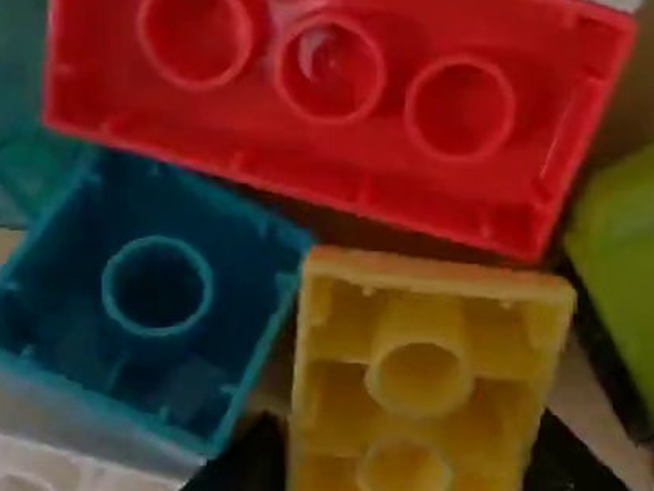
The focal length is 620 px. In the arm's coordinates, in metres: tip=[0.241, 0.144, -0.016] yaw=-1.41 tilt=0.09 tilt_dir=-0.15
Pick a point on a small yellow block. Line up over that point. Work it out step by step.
Small yellow block: pixel (408, 389)
Where the gripper would land: (402, 442)
Error right in the image ≈ 0.001 m
Error up in the image ≈ 0.016 m
Image right, in the arm's axes = (cos(yaw), sin(yaw)) = (cos(-1.41), sin(-1.41)) = (0.160, -0.987)
Image up, in the arm's axes = (-sin(yaw), cos(yaw)) = (0.987, 0.160)
Move = error right × image right + error up × image up = 0.001 × (0.160, -0.987) + 0.016 × (0.987, 0.160) = (0.016, 0.002) m
Target = tip + move = (0.241, 0.144) + (0.016, 0.002) = (0.257, 0.146) m
Length of the move = √(0.016² + 0.002²) = 0.016 m
Lined up to begin with (within 0.02 m)? 0.016 < 0.02, so yes
